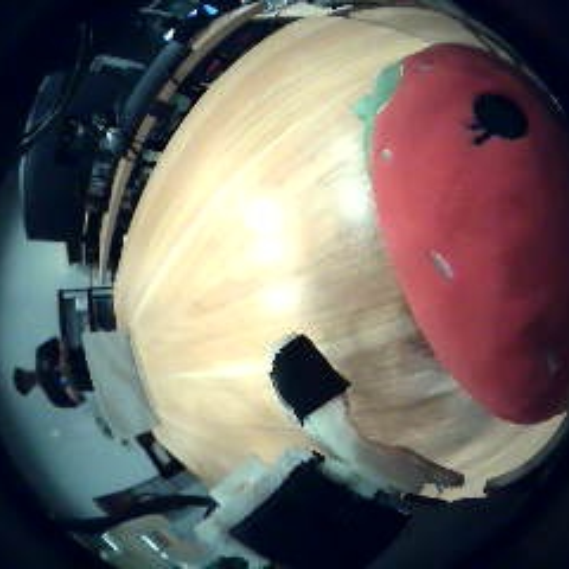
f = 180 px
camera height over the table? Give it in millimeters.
approx. 105 mm

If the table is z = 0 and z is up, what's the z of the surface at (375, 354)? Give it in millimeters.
approx. 0 mm

